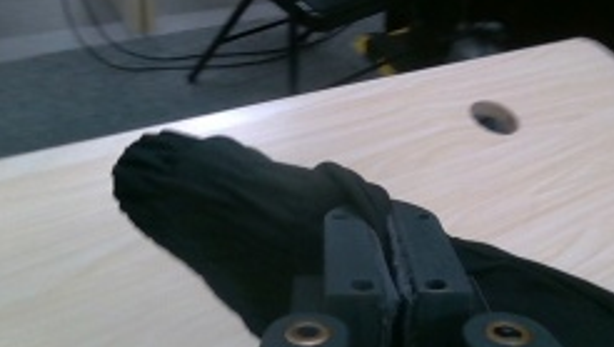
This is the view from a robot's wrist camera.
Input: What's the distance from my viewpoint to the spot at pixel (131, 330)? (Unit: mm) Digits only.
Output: 314
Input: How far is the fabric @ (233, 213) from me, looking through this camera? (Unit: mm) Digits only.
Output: 121
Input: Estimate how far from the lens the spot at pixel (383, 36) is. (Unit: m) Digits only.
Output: 1.69
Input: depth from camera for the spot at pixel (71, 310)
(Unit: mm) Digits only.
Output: 317
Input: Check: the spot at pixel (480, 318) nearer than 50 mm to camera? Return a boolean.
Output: False
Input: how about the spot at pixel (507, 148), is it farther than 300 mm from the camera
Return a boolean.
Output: True
